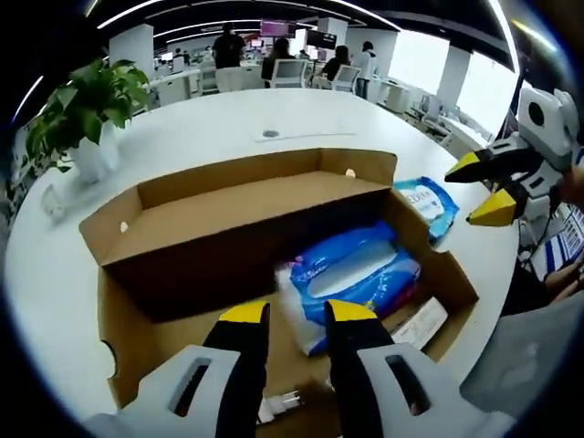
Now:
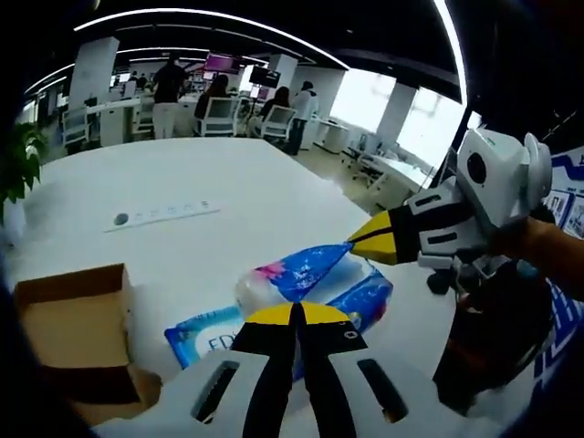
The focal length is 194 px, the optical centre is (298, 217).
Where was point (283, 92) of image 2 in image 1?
[343, 53]
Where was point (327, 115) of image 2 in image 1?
[385, 75]
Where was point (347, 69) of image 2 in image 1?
[399, 31]
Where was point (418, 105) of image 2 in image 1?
[474, 70]
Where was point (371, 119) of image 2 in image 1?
[430, 82]
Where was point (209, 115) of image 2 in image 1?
[277, 76]
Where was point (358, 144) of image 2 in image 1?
[420, 105]
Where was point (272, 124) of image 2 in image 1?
[340, 83]
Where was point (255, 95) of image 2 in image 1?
[315, 57]
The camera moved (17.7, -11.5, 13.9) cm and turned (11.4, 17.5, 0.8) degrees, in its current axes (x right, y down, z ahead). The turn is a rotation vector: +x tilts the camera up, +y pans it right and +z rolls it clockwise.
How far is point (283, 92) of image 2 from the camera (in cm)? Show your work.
Match in image 1: (343, 53)
Lens distortion: too large to triangulate
Estimated depth ~ 256.1 cm
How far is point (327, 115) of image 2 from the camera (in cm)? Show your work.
Match in image 1: (385, 75)
Lens distortion: too large to triangulate
Estimated depth ~ 510.3 cm
